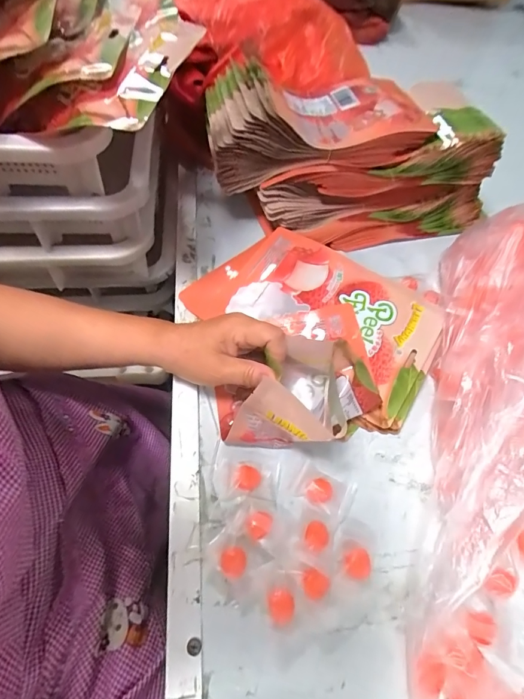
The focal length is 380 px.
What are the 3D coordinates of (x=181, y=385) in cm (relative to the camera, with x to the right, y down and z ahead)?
(-8.0, 3.5, 37.5)

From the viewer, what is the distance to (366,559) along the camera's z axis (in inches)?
11.74

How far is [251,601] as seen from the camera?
285 mm

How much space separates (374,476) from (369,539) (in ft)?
0.173

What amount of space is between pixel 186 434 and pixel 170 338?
9.1 centimetres

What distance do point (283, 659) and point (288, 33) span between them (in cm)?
74.2

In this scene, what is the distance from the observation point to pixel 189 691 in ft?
0.838

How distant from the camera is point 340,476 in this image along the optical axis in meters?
0.335

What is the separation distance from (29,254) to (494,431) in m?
0.479

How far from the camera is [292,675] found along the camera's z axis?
26.5cm

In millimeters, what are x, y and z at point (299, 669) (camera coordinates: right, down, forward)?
(27, 227, 267)

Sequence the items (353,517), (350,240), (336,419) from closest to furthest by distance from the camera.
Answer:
1. (336,419)
2. (353,517)
3. (350,240)

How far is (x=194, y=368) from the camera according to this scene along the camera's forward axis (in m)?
0.333

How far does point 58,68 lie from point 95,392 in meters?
0.341

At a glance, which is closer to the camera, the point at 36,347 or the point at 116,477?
the point at 36,347

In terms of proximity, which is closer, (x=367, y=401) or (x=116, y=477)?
(x=367, y=401)

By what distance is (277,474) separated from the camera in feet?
1.088

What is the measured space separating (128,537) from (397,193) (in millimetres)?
503

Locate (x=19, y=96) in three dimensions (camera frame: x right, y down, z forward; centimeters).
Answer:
(-20.5, -21.3, 31.8)

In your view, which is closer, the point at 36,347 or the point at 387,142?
the point at 36,347

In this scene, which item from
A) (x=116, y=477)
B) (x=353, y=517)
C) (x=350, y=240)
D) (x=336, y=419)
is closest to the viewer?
(x=336, y=419)

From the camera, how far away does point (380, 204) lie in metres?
0.489

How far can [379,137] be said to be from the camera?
0.435 meters
